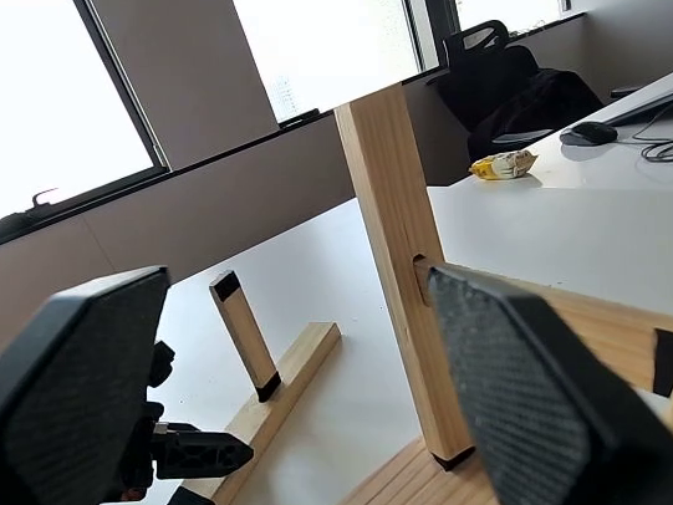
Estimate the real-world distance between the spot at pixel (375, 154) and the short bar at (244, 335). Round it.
19 centimetres.

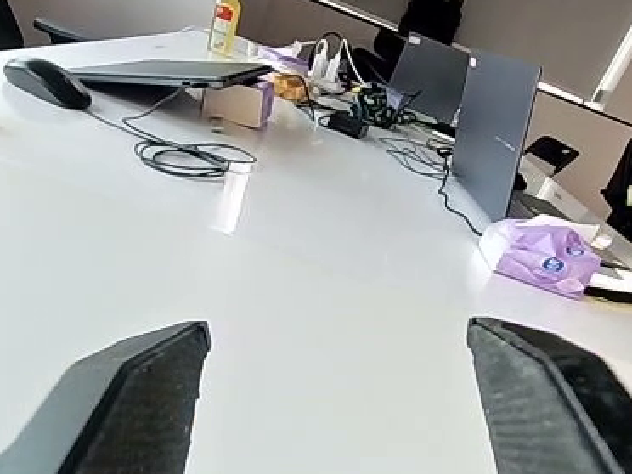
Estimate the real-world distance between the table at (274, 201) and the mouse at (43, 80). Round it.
30 centimetres.

